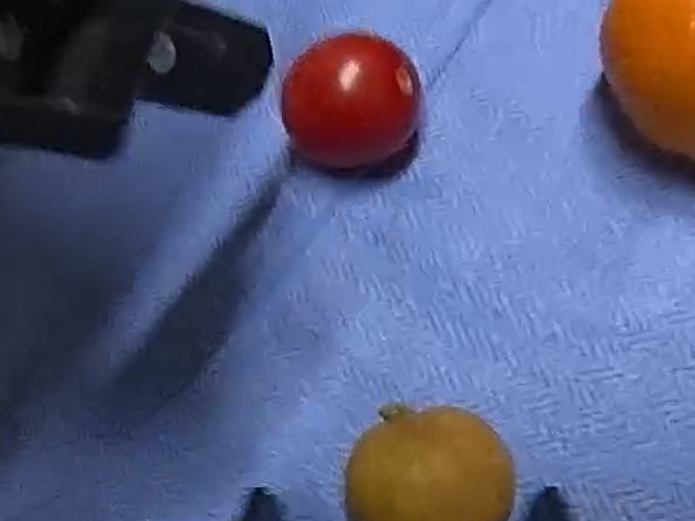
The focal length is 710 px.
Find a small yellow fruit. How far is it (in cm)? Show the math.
Pixel: (431, 486)
Opposite edges: (344, 490), (515, 490)
Size in the image = 515 − 344 = 171 px
True size ≈ 2.9 cm
Distance from the camera = focal length × true size ÷ size in the image = 710 × 2.9 ÷ 171 = 12.0 cm
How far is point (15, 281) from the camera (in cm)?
17.2
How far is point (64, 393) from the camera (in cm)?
15.7
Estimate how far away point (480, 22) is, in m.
0.17
